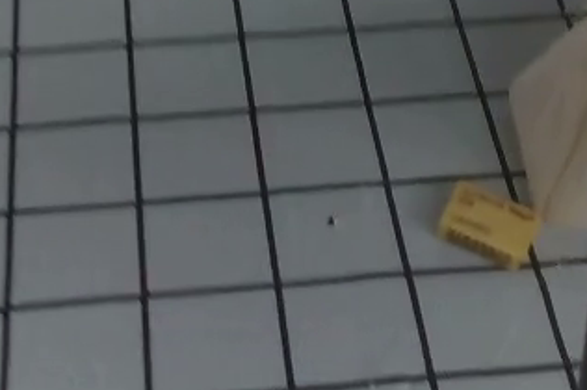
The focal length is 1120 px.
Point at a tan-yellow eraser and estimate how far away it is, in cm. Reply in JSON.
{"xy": [480, 221], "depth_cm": 44.1}
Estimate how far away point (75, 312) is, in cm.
42.2
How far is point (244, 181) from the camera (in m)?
0.463
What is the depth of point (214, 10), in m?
0.524
